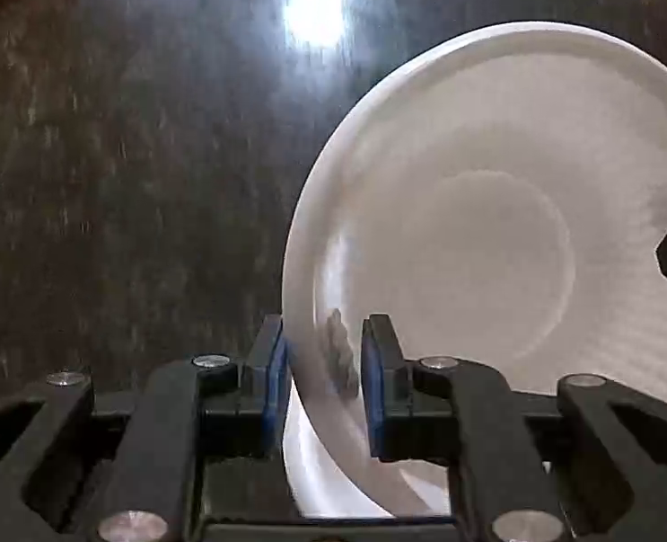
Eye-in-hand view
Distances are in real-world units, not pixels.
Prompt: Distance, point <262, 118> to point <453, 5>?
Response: roughly 12.5 cm

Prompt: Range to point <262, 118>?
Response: roughly 30.4 cm

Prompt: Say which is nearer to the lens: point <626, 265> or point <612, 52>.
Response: point <612, 52>

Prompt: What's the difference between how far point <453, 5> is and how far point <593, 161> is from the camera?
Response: roughly 16.5 cm

